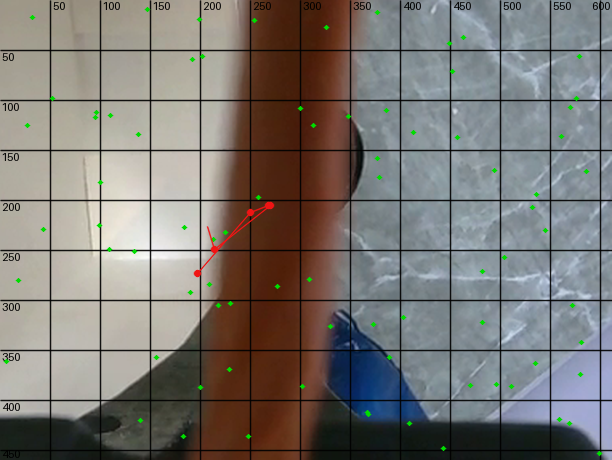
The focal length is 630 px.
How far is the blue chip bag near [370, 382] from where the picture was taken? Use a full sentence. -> Relative to the camera, the blue chip bag near [370, 382] sits at a depth of 451 mm.
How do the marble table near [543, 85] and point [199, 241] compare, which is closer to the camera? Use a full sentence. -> The marble table near [543, 85] and point [199, 241] differ in depth, and the closer of them is point [199, 241].
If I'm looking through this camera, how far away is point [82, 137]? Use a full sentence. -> The camera depth at point [82, 137] is 281 mm.
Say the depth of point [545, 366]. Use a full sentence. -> In this image, the depth of point [545, 366] is roughly 591 mm.
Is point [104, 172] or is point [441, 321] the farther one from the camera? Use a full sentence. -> Between point [441, 321] and point [104, 172], the one that lies farther from the camera is point [441, 321].
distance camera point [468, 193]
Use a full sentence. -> The photo places point [468, 193] at a depth of 511 mm.
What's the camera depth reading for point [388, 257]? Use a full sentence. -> Point [388, 257] appears at a camera distance of 495 mm.
